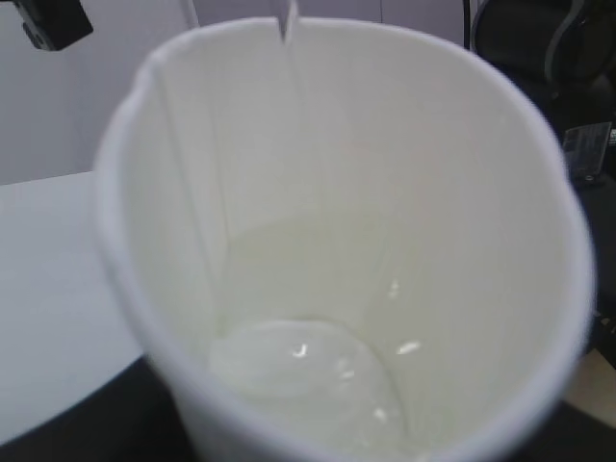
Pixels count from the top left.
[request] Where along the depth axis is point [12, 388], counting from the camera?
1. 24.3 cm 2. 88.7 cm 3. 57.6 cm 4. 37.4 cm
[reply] 4
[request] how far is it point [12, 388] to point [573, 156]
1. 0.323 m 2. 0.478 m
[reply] 2
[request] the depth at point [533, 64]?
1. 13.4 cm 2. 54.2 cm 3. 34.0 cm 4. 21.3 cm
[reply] 3
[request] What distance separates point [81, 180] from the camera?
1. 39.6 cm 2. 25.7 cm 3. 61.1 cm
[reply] 3
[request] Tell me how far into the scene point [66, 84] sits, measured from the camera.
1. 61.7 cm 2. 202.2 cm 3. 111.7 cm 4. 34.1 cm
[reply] 1
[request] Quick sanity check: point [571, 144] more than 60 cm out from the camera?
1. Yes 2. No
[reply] 2
